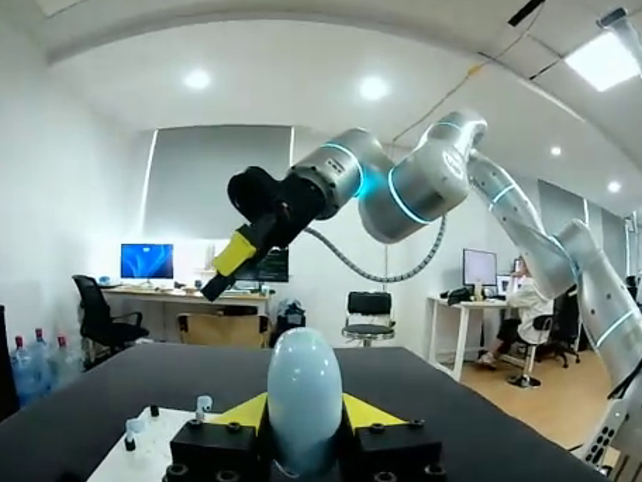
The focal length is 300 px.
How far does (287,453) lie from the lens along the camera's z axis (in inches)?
3.11

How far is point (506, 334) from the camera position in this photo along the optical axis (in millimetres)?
2261

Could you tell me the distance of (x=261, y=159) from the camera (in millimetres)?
3001

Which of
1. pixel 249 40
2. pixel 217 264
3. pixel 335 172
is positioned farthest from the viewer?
pixel 249 40

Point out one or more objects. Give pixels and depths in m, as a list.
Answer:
- pale blue earbud case (304,398): 0.083 m

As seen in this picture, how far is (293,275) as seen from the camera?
9.246 feet

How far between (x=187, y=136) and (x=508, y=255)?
3.95 metres

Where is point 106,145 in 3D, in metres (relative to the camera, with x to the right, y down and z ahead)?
(-2.128, -1.064, 2.329)

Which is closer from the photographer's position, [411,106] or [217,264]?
[217,264]

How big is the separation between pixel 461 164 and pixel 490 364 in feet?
9.15

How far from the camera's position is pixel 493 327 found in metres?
2.82

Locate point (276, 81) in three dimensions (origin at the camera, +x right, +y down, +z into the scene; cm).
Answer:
(-34.7, -136.5, 223.3)

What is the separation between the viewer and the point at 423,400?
0.38m

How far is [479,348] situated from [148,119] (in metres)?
4.31

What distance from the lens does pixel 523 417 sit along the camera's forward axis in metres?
1.31

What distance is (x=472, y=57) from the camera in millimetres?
1615

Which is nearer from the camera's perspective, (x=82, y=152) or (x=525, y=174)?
(x=82, y=152)

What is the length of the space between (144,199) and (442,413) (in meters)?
3.29
